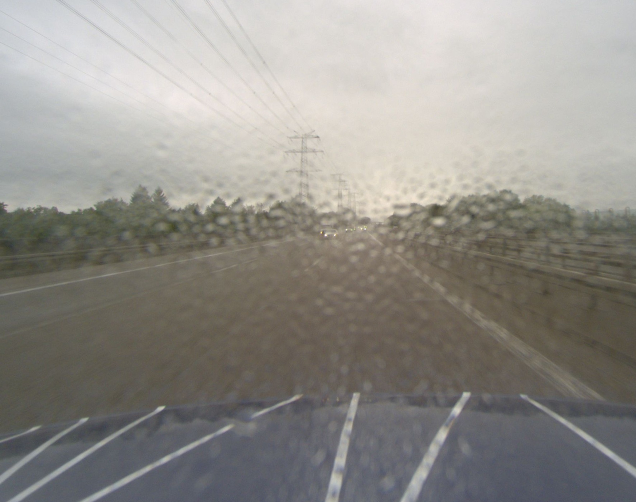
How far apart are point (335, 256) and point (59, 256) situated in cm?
1318

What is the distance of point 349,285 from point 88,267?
14.9 m

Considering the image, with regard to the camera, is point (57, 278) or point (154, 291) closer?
point (154, 291)

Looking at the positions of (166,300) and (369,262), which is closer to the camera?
(166,300)

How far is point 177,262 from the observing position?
18.9m

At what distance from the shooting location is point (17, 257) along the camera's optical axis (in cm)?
1654

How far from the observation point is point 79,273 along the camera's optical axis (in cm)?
1572

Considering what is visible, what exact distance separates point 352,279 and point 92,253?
50.9 ft

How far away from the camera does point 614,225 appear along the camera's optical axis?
29.2m

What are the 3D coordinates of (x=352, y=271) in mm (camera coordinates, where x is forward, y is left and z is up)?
(12278, -1407, -772)

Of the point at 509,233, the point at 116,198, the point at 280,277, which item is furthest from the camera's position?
the point at 116,198

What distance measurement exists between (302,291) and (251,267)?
692cm

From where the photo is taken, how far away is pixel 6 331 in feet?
22.0

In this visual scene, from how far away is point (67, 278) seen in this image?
14.1m

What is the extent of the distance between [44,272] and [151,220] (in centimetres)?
5311

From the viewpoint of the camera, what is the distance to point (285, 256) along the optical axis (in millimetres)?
20519

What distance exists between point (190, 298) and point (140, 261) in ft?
44.9

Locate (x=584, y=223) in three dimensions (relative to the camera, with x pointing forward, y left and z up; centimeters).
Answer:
(3318, -3018, 302)

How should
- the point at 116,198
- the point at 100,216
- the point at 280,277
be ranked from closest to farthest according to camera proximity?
the point at 280,277 < the point at 100,216 < the point at 116,198

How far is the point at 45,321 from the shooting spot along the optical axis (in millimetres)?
7394

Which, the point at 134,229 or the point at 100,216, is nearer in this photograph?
the point at 100,216

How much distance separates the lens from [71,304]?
8994 mm

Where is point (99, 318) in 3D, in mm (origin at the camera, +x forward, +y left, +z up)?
(7342, 4347, -1335)
